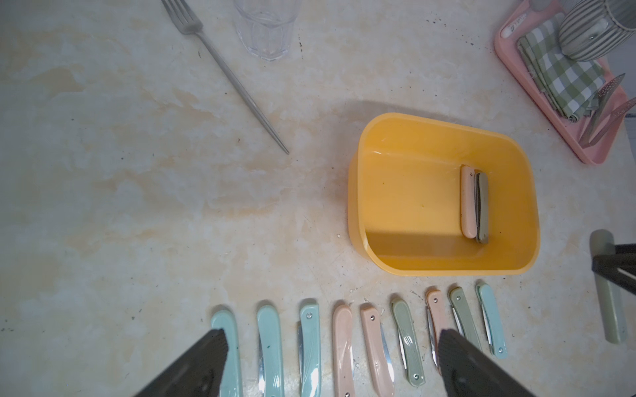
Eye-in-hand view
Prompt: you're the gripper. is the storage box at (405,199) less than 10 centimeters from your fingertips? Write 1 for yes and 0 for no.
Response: 0

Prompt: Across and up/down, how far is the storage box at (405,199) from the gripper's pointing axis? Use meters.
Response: The in-plane displacement from the gripper axis to the storage box at (405,199) amounts to 0.113 meters right and 0.043 meters down.

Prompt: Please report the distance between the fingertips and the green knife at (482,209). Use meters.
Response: Right now, the green knife at (482,209) is 0.323 meters from the gripper tips.

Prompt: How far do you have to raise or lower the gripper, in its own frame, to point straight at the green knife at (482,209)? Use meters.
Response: The up/down move of the end effector in its own frame that lines it up with the green knife at (482,209) is 0.062 meters down.

